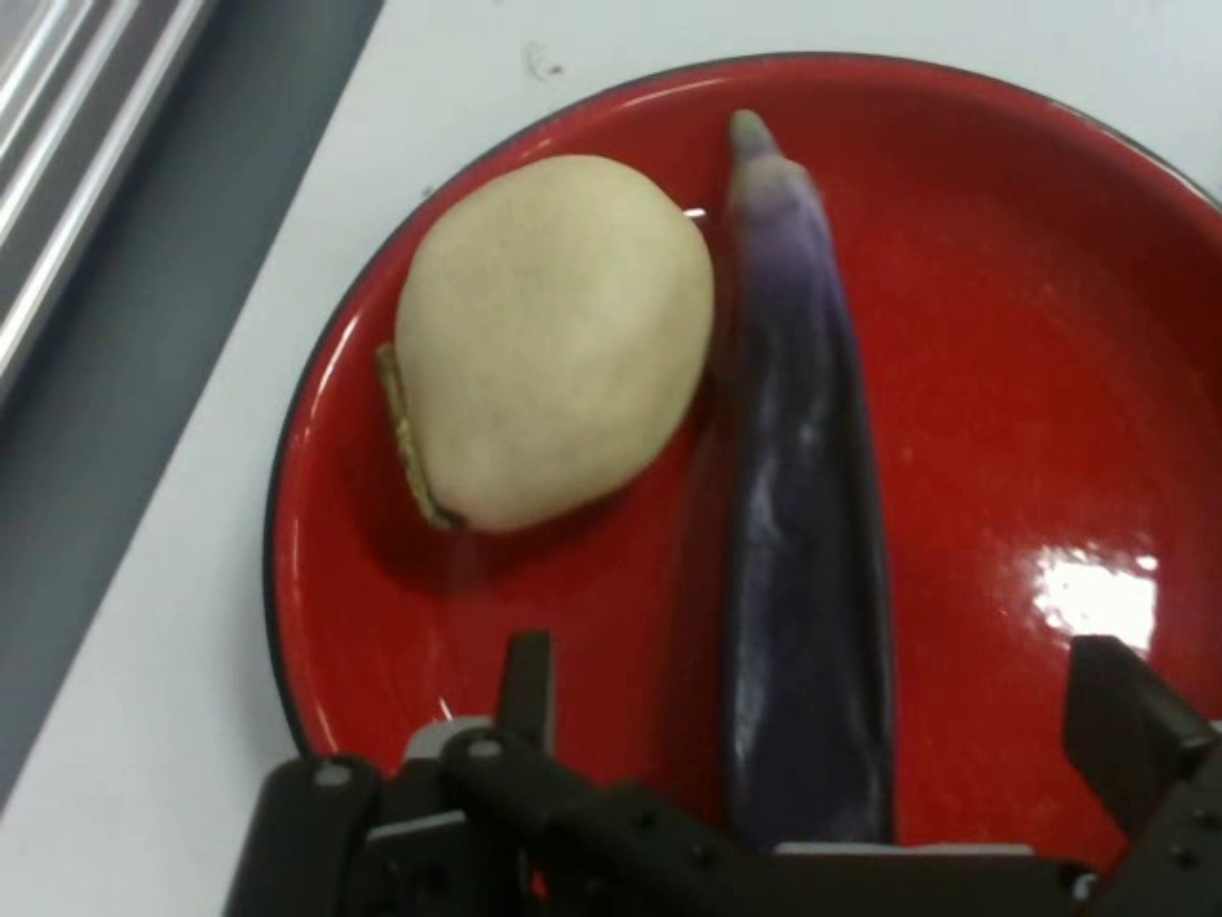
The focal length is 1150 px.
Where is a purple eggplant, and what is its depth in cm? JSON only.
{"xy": [802, 556], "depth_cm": 24.8}
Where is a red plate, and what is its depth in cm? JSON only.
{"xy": [993, 306], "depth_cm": 30.5}
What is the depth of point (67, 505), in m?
0.33
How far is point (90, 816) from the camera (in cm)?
28.1
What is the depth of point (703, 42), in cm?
35.3
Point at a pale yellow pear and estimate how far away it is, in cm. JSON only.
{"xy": [548, 341], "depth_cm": 24.9}
